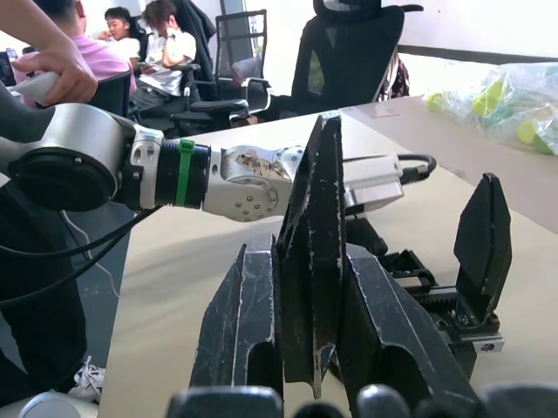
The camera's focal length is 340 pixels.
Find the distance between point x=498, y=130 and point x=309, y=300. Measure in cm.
53.9
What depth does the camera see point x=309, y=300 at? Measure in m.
0.075
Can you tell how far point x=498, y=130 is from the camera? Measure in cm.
49.5
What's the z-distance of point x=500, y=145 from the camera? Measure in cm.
48.2
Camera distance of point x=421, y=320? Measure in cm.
6.3
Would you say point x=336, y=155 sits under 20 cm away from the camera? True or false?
true
